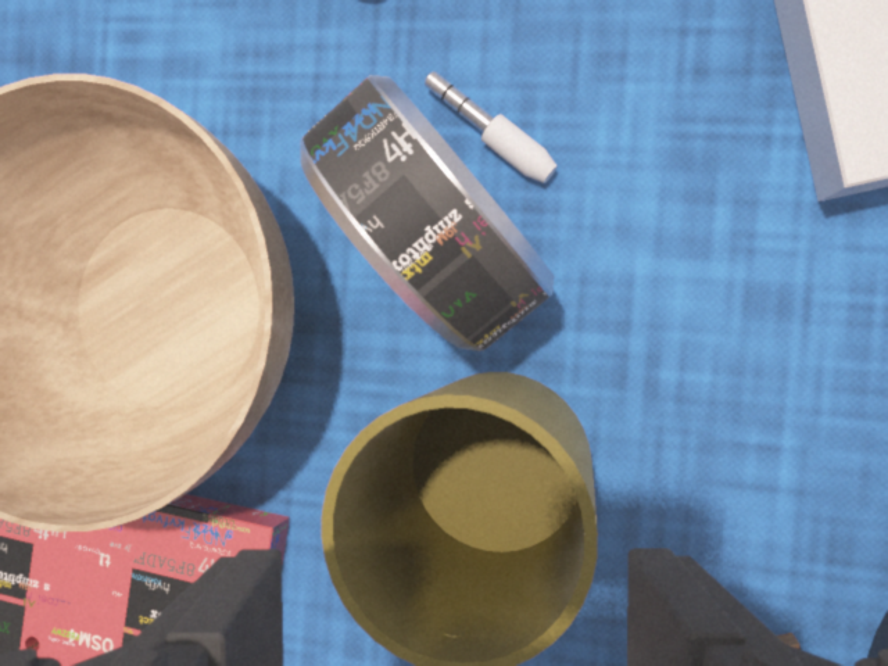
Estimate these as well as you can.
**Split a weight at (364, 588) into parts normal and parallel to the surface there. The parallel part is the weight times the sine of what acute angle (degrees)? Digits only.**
90

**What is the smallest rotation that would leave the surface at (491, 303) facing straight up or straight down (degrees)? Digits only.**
57

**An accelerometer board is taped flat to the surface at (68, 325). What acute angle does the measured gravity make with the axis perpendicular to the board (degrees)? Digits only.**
42

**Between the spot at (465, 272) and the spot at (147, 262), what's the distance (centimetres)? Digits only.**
16

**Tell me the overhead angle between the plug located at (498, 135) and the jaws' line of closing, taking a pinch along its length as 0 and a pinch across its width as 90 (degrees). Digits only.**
40

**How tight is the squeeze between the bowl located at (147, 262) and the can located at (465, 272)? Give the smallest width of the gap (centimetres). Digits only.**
2

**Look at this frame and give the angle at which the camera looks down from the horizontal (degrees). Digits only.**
79

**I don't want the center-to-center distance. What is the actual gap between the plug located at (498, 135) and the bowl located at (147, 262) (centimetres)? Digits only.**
7

